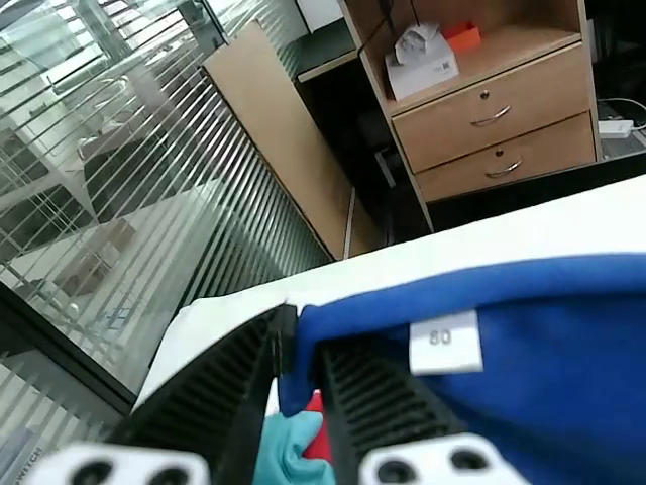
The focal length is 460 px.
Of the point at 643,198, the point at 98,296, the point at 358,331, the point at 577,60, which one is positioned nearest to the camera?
the point at 358,331

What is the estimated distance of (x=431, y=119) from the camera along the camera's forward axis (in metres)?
1.363

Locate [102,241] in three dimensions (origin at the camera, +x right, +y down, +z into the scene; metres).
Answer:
(-0.336, 0.008, 0.737)

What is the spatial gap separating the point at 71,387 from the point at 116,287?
164mm

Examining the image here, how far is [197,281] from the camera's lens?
0.889 meters

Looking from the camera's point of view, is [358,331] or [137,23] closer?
[358,331]

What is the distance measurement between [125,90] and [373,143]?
1.122 meters

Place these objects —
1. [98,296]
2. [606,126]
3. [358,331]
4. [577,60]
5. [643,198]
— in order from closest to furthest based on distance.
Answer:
[358,331] → [643,198] → [98,296] → [577,60] → [606,126]

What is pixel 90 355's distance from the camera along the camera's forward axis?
664 millimetres

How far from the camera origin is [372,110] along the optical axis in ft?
5.634

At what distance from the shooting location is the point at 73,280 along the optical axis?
675mm

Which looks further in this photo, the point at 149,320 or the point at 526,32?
the point at 526,32

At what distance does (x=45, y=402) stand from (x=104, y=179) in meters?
0.357

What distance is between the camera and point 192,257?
0.897 meters

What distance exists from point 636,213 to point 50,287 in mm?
737

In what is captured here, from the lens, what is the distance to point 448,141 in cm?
140.2

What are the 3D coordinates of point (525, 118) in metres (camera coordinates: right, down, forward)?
(0.608, -0.337, 1.315)

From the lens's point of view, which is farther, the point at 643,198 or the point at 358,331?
the point at 643,198

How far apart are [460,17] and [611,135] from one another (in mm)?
774

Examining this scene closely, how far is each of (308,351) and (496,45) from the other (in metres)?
1.447

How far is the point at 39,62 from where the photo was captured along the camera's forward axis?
2.356 feet

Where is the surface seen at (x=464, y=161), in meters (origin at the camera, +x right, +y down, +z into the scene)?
(0.476, -0.236, 1.436)

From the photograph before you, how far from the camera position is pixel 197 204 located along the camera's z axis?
952mm
